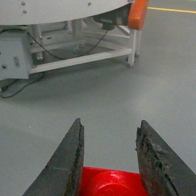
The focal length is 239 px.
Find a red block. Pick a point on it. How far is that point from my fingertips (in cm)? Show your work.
Where the fingertips would meet: pixel (108, 127), depth: about 10.1 cm
Red block: pixel (111, 191), depth: about 8.1 cm
Ahead = object depth - fingertip depth = 8.1 - 10.1 = -2.0 cm
Right of the fingertips: about -0.1 cm
Down from the fingertips: about 1.7 cm
Straight-line distance = sqrt(ahead^2 + right^2 + down^2) = sqrt((-2.0)^2 + (-0.1)^2 + 1.7^2) = 2.6 cm
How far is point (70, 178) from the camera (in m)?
0.072
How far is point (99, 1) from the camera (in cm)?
145.8
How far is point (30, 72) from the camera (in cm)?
176.4
